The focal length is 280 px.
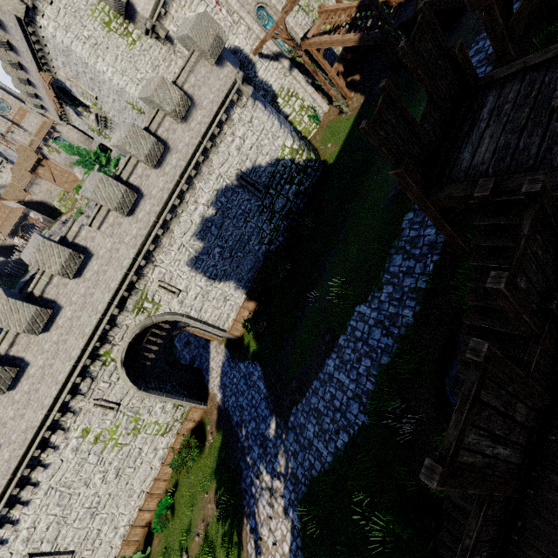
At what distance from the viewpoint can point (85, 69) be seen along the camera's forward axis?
20750mm

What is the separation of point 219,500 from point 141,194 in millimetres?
16403

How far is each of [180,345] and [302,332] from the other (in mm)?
16470

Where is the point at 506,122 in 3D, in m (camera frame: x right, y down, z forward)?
(4.55, -3.14, 5.59)

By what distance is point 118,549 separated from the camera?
17406 mm

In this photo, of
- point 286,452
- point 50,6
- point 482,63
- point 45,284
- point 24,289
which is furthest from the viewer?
point 24,289

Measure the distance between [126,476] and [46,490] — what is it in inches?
152

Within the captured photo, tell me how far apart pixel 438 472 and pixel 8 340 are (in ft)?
57.9

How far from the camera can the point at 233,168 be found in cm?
1797

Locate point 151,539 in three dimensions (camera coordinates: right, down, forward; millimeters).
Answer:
(-7833, 15960, 17109)

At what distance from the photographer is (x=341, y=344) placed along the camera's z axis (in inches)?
453

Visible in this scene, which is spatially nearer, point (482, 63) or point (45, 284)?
point (482, 63)

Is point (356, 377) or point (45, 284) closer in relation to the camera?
point (356, 377)

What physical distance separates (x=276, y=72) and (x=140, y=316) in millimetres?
21722

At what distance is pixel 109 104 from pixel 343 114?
66.5 ft

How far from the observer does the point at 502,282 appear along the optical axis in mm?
2299

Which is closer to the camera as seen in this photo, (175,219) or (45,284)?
(45,284)

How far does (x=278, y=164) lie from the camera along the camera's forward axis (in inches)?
771

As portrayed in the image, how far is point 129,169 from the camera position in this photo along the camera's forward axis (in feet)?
47.9

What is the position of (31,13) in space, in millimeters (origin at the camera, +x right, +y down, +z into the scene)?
(-15698, -16860, 17719)

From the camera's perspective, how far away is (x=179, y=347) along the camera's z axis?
1041 inches

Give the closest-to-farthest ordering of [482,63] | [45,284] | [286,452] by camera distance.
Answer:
1. [482,63]
2. [286,452]
3. [45,284]

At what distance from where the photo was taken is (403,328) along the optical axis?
9391 millimetres
